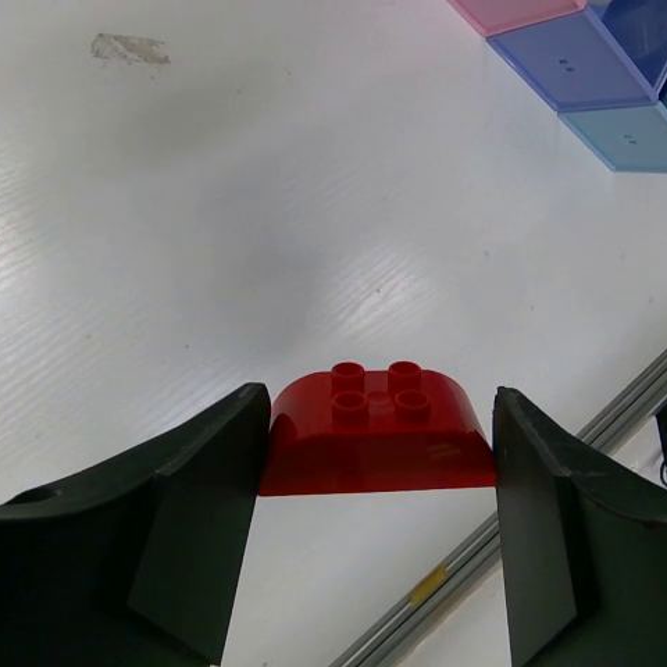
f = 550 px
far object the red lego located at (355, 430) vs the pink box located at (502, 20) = the pink box
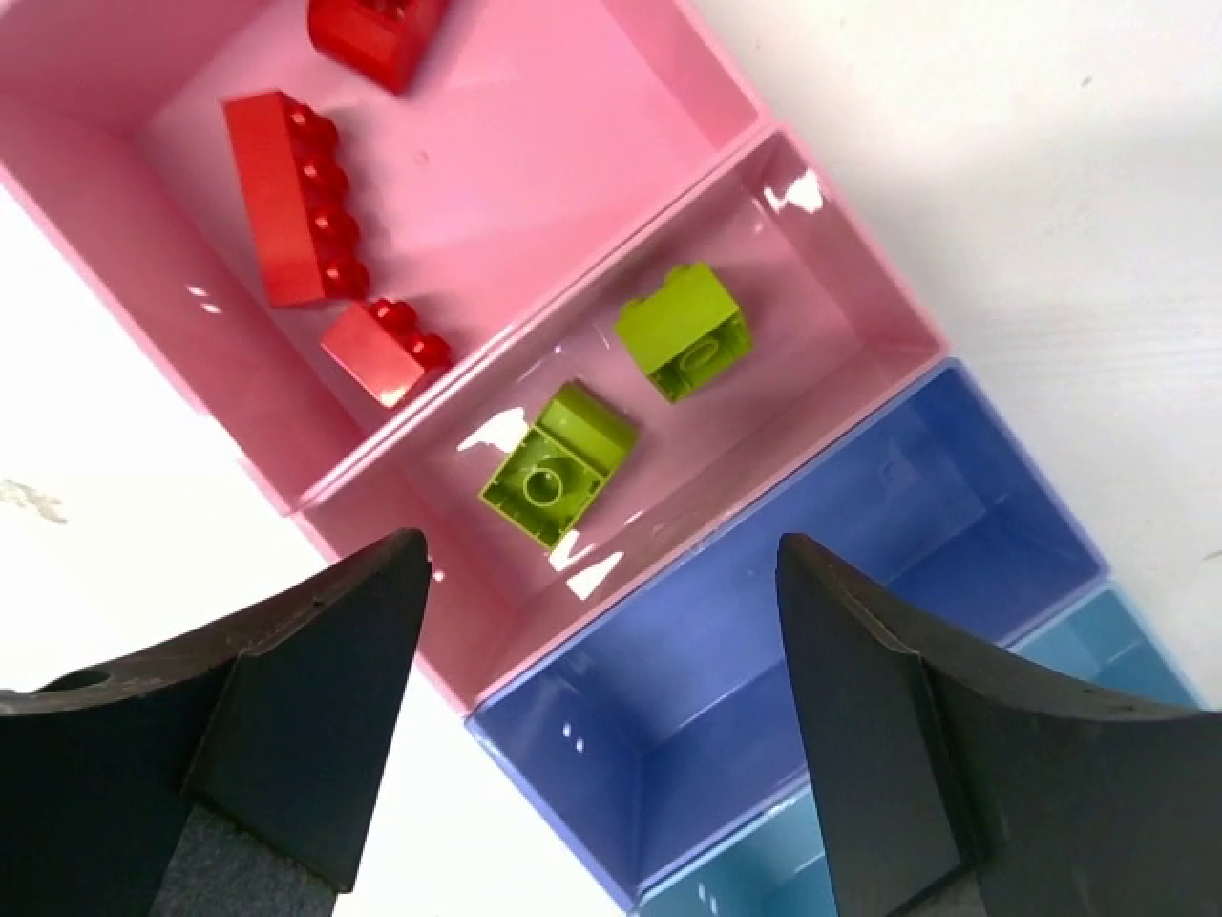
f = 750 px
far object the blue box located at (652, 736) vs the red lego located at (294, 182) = the blue box
